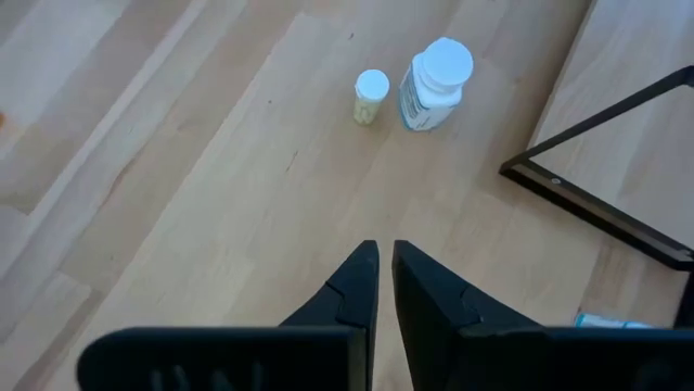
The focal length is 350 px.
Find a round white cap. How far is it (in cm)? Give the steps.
Position in the image: (372, 86)
Edges: (356, 85), (388, 85)
Span in the image = 388 − 356 = 32 px
Real span ≈ 2.6 cm
Depth = focal length × real span / span in the image = 350 × 2.6 / 32 = 28.4 cm
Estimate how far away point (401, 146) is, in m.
0.34
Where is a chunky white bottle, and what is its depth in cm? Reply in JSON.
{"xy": [439, 72], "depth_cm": 26.7}
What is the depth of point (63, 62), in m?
0.32
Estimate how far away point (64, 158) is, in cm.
30.1
